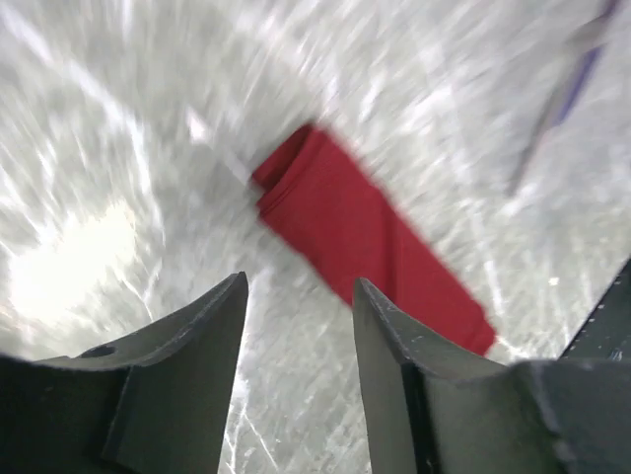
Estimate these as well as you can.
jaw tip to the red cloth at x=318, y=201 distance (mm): 140
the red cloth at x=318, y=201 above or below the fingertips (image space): above
